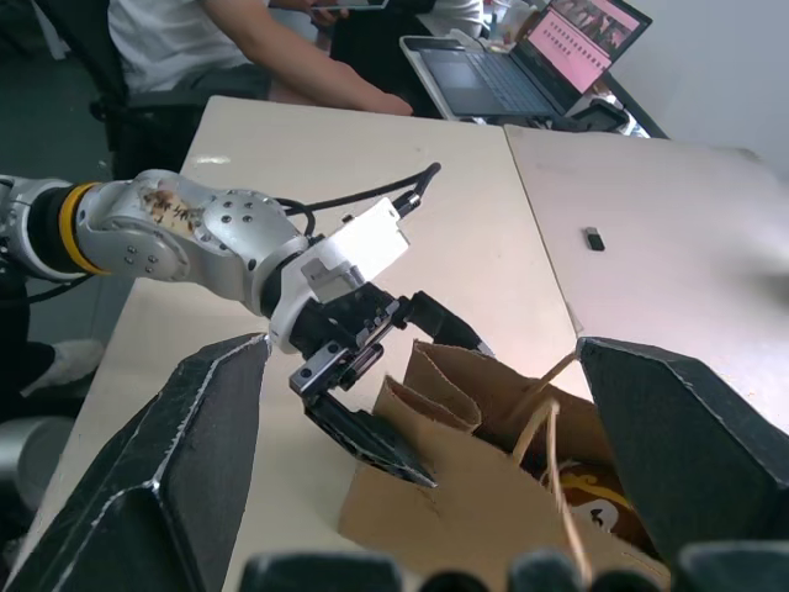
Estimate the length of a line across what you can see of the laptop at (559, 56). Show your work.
True size ≈ 38.5 cm
Opposite edges: (445, 100), (650, 22)
Size in the image = √((650 - 445)² + (100 - 22)²) = 219 px
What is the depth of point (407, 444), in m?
0.218
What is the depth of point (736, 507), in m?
0.062
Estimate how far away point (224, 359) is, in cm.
8.2
